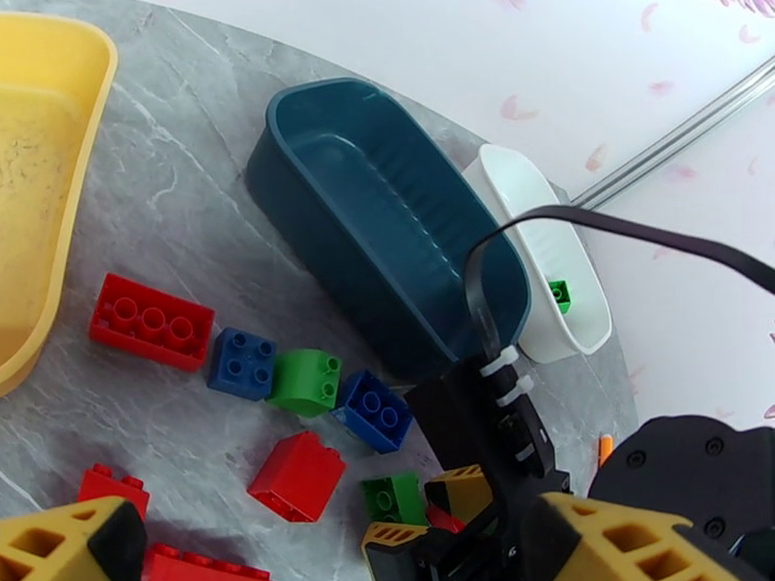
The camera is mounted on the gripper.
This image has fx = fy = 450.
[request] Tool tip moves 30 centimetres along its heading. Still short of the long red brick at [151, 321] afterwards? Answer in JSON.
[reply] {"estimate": false}
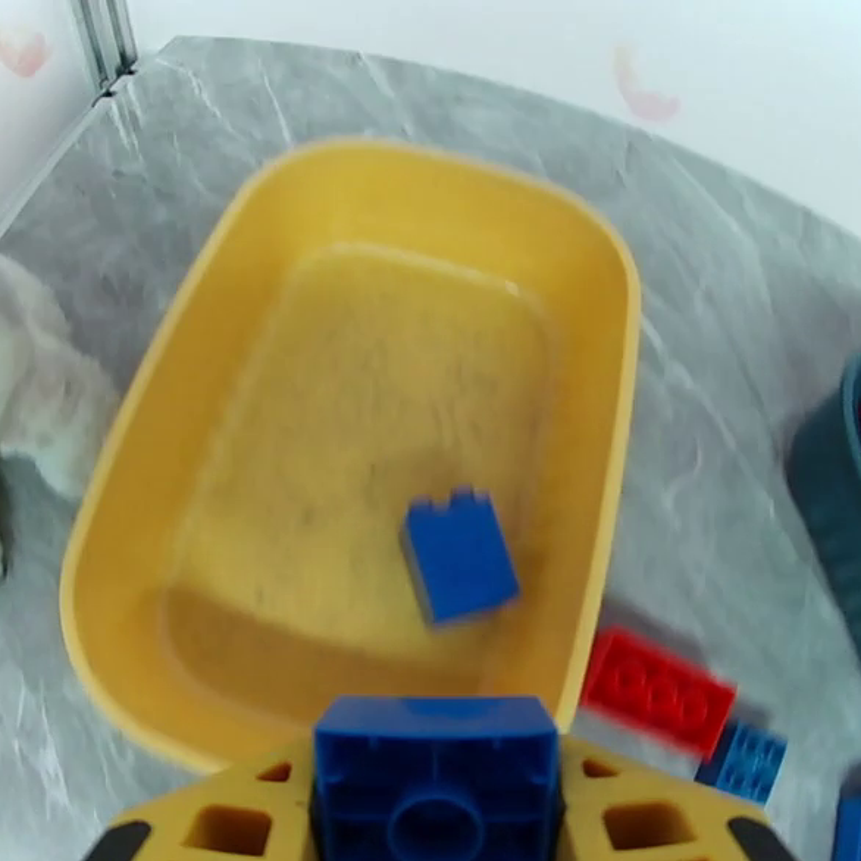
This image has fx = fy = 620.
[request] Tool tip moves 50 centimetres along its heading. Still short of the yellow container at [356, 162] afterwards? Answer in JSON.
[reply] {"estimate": false}
